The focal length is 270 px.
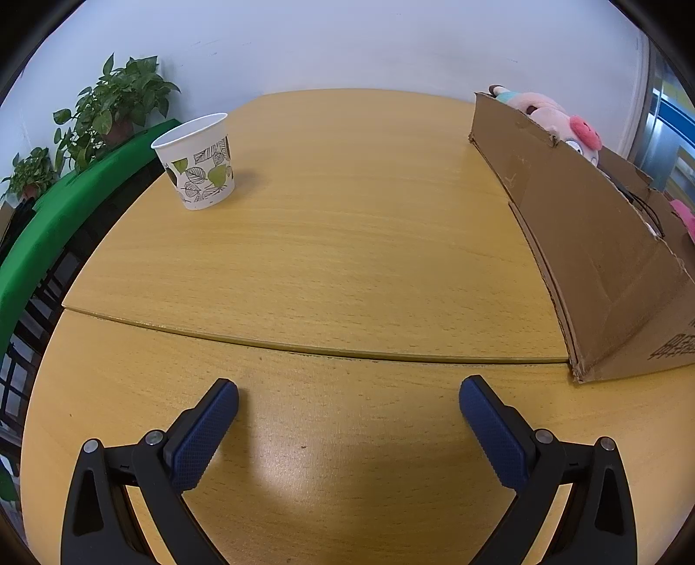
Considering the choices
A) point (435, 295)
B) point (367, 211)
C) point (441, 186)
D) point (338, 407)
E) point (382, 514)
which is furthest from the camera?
point (441, 186)

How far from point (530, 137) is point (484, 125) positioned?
12.4 cm

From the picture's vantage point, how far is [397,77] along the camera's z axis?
0.550 metres

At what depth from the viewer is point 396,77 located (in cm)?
55.2

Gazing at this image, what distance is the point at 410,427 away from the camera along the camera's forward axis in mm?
104

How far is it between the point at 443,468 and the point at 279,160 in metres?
0.295

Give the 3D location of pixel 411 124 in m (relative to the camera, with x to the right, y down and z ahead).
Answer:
(0.095, -0.264, 0.329)

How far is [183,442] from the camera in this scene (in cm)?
6.3

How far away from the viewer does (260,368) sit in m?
0.122

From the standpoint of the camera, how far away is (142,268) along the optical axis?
164mm

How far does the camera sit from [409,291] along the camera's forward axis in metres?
0.145

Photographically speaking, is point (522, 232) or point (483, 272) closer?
point (483, 272)

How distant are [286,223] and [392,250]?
0.078 m

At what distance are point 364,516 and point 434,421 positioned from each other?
0.051 m

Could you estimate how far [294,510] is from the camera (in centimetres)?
8.3

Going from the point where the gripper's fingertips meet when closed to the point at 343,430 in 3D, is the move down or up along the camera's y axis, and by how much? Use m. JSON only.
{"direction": "down", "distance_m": 0.020}

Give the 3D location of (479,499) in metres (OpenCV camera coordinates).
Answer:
(0.056, 0.084, 0.081)

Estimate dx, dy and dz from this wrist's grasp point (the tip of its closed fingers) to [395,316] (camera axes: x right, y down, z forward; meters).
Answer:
(0.025, -0.027, 0.006)

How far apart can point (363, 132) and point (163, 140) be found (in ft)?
0.796

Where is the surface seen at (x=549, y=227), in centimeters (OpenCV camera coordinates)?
(14.4, -5.3, 14.6)

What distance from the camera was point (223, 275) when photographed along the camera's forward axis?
156mm

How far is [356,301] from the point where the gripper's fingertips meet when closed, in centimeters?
3.7

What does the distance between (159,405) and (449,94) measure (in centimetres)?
89.6

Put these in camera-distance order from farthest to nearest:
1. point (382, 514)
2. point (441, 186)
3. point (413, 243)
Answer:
point (441, 186) → point (413, 243) → point (382, 514)

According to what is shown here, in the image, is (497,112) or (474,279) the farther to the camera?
(497,112)

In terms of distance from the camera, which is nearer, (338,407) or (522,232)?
(338,407)

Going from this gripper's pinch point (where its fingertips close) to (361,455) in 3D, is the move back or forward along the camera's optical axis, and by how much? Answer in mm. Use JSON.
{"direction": "back", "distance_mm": 33}
